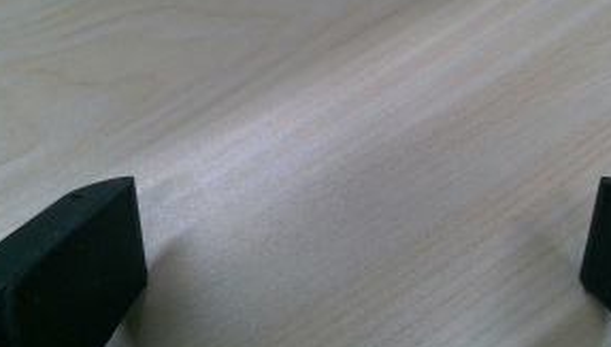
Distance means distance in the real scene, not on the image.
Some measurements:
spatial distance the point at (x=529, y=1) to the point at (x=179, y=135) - 13.8 cm
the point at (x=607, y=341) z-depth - 11.6 cm
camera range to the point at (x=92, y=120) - 15.7 cm
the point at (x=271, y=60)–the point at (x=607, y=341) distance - 13.3 cm
